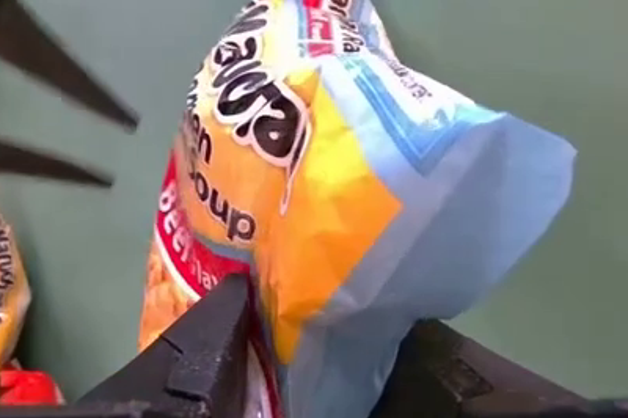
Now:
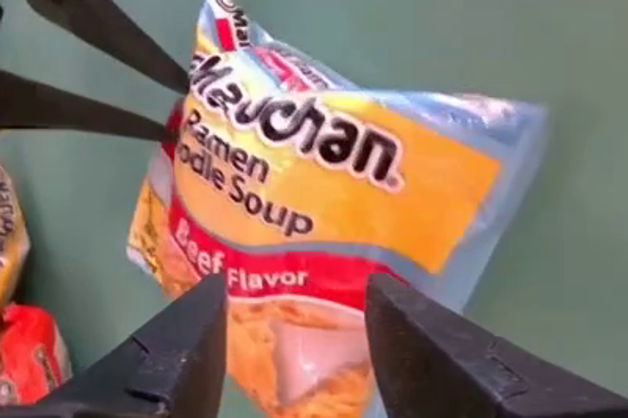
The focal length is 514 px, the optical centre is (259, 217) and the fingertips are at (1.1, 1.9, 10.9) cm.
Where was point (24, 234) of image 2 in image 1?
[25, 286]
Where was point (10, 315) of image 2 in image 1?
[7, 379]
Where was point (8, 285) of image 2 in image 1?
[7, 343]
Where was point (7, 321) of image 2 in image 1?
[4, 386]
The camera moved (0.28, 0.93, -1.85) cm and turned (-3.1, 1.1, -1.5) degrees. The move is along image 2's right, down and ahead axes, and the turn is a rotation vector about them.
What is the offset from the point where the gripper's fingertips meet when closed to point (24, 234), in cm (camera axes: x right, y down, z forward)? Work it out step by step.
In image 1: (25, 286)
Lens distortion: small
Without the rotation = (25, 286) rotated by (3.1, -1.1, 1.5) degrees = (13, 252)
Parallax in y = 252 − 234 = 18 px
Pixels from centre = 252 − 217 = 35 px
Depth = (focal length × move down − pixels from centre × move ahead) / parallax = (514 × 0.93 − 35 × (-1.85)) / 18 = (478.02 − (-64.75)) / 18 = 542.77 / 18 = 30.2 cm
Right of the camera = (x − centre x) × depth / focal length = (24 − 259) × 30.2 / 514 = -13.8 cm
Down from the camera = (y − centre y) × depth / focal length = (234 − 217) × 30.2 / 514 = 1.0 cm
Offset = (right, down, depth) − fingertips = (-13.8, 1.0, 30.2) − (1.1, 1.9, 10.9) = (-14.9, -0.9, 19.3) cm
Would the fingertips close on that exact spot? no
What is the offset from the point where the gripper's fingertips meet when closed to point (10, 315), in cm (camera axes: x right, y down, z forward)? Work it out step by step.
In image 1: (7, 379)
Lens distortion: small
Without the rotation = (7, 379) rotated by (3.1, -1.1, 1.5) degrees = (-5, 344)
Parallax in y = 344 − 315 = 29 px
Pixels from centre = 344 − 217 = 127 px
Depth = (focal length × move down − pixels from centre × move ahead) / parallax = (514 × 0.93 − 127 × (-1.85)) / 29 = (478.02 − (-234.95)) / 29 = 712.97 / 29 = 24.6 cm
Right of the camera ≈ -12.1 cm
Down from the camera ≈ 4.7 cm
Offset = (right, down, depth) − fingertips = (-12.1, 4.7, 24.6) − (1.1, 1.9, 10.9) = (-13.2, 2.8, 13.7) cm
Would the fingertips close on that exact spot? no
